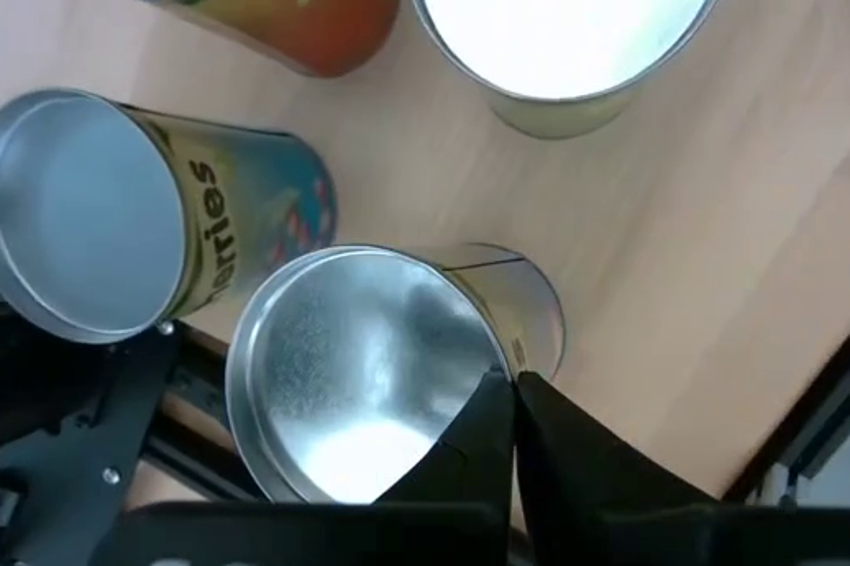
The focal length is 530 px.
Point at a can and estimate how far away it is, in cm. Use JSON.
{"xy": [138, 210], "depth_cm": 13.6}
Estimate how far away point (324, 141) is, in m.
0.252
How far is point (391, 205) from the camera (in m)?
0.254
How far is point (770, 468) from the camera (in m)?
0.260
